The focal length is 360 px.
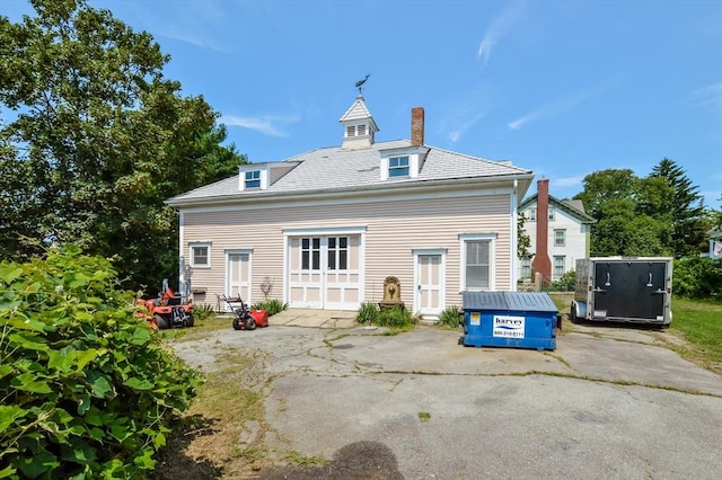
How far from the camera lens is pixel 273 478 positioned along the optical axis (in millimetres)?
3012

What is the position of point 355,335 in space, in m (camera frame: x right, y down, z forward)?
(-0.13, 2.39, 9.02)

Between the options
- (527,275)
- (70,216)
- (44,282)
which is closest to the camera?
(44,282)

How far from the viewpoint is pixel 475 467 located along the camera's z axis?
10.4 feet

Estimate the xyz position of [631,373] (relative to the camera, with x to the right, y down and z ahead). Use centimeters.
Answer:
(438, 217, 583)

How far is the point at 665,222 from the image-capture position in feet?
143

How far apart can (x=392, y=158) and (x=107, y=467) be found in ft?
36.1

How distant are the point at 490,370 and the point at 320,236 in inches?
301

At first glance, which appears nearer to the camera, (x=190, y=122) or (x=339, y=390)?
(x=339, y=390)

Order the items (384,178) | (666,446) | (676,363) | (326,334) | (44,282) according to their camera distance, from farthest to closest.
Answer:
(384,178)
(326,334)
(676,363)
(666,446)
(44,282)

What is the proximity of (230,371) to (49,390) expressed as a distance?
15.9 ft

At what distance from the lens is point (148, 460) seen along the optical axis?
2039mm

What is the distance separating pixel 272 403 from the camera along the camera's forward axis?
4613 millimetres

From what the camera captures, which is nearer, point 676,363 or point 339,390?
point 339,390

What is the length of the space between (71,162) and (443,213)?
14993mm

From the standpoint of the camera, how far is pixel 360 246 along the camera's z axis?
38.7ft

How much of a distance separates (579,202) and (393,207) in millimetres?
32853

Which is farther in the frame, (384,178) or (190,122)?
(190,122)

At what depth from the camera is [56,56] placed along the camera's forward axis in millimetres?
14023

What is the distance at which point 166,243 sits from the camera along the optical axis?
648 inches

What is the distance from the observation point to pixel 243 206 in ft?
43.6

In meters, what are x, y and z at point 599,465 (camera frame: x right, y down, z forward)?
(2.11, 2.00, 3.17)

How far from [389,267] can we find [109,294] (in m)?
9.36
